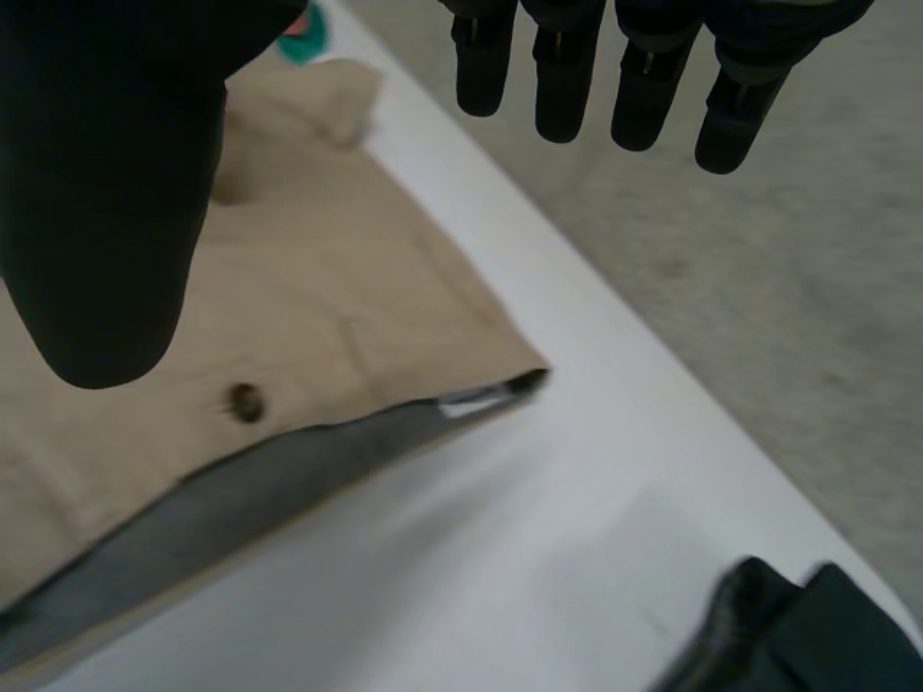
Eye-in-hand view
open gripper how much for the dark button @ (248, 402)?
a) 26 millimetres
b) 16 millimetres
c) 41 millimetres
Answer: b) 16 millimetres
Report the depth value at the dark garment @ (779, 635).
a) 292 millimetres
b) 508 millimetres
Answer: a) 292 millimetres
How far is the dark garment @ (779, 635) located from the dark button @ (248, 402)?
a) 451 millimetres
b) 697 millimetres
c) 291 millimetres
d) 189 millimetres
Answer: c) 291 millimetres
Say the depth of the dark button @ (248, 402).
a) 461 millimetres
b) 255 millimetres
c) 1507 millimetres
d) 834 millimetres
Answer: b) 255 millimetres
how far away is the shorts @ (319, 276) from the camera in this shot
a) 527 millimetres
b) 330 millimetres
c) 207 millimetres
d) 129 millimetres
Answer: b) 330 millimetres
